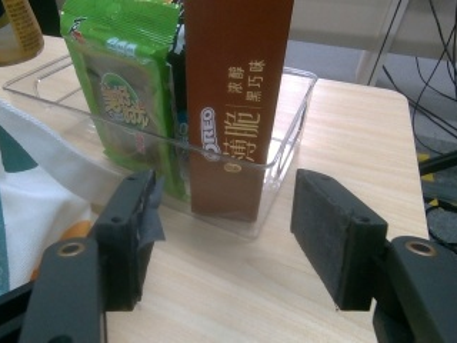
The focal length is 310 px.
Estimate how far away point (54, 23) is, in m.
1.36
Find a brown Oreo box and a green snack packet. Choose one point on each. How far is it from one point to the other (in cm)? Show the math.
Brown Oreo box: pixel (236, 29), depth ≈ 15.8 cm
Green snack packet: pixel (117, 32), depth ≈ 19.6 cm
Offset in the image plane ≈ 7.2 cm
Depth offset = 19.6 - 15.8 = 3.8 cm
Total distance = √(offset in the image plane² + depth offset²) = √(7.2² + 3.8²) = 8.1 cm
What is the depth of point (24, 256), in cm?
16.9
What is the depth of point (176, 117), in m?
0.22
